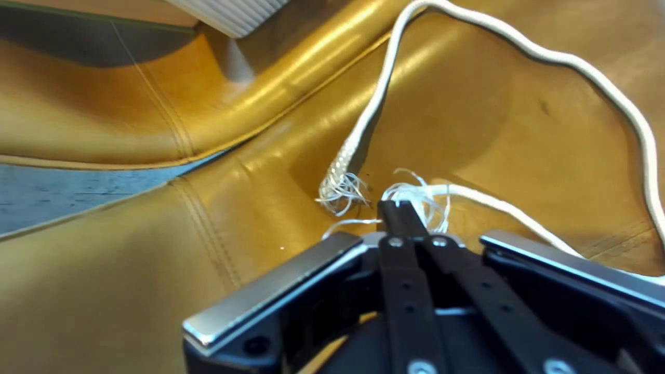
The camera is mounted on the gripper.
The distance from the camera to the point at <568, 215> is 27.6 centimeters.
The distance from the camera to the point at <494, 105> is 28.9 centimeters.
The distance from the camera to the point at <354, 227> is 31.6 centimeters.
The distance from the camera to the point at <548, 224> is 27.9 centimeters.
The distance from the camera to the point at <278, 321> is 9.5 centimeters.
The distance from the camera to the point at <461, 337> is 8.6 centimeters.
